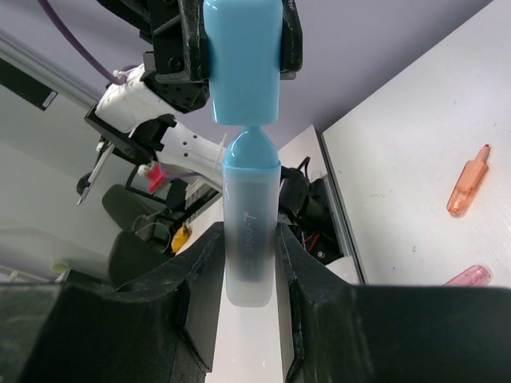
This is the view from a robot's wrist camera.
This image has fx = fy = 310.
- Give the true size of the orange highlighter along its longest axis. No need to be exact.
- 12 cm.
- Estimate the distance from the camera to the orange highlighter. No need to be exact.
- 43 cm.
